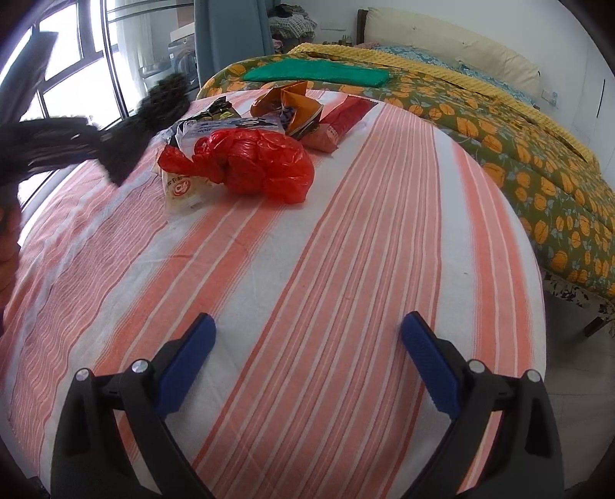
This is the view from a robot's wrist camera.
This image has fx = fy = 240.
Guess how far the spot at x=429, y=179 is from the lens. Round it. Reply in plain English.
Estimated at 19 cm.
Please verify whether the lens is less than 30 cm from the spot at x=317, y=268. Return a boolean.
True
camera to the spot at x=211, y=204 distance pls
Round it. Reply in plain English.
Estimated at 17 cm.
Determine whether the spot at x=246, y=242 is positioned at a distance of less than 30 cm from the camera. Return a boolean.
True
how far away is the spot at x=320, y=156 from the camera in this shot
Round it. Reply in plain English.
Somewhere near 21 cm.
